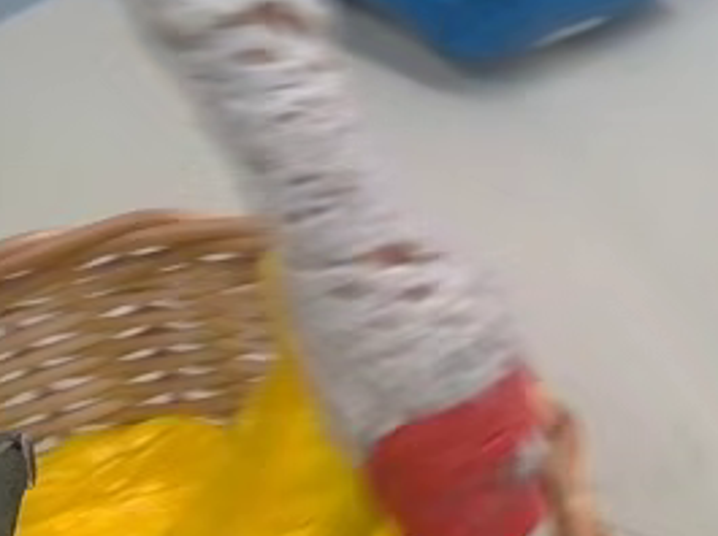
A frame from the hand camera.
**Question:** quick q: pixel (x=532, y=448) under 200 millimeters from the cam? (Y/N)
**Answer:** Y

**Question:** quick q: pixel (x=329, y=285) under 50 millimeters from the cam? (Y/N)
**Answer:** N

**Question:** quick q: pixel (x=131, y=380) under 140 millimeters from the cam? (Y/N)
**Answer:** N

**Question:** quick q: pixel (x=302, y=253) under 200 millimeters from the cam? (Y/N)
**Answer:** Y

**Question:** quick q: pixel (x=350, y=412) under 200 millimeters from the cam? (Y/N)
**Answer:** Y

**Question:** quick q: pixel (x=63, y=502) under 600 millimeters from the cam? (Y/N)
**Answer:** Y

